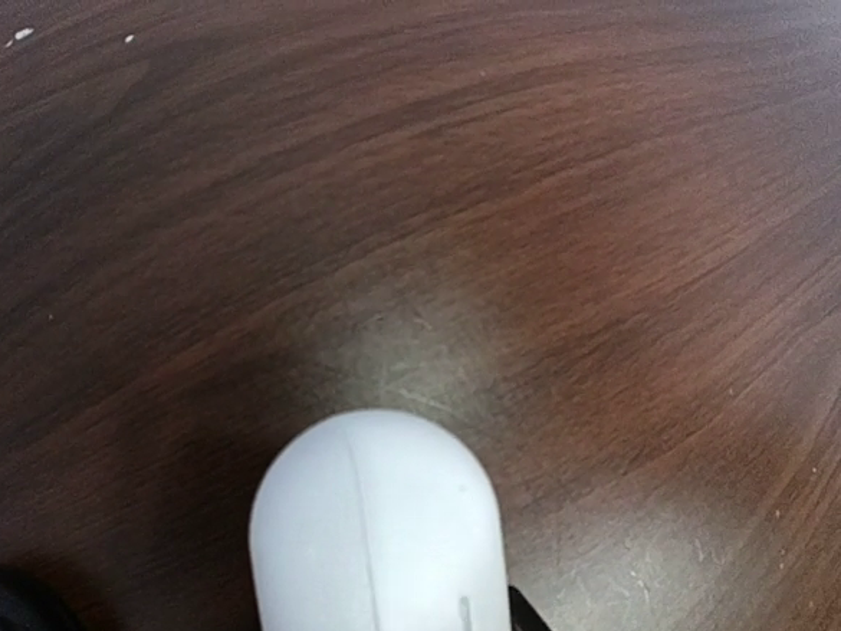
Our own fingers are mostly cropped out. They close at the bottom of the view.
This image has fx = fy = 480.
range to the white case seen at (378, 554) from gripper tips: 0.036 m
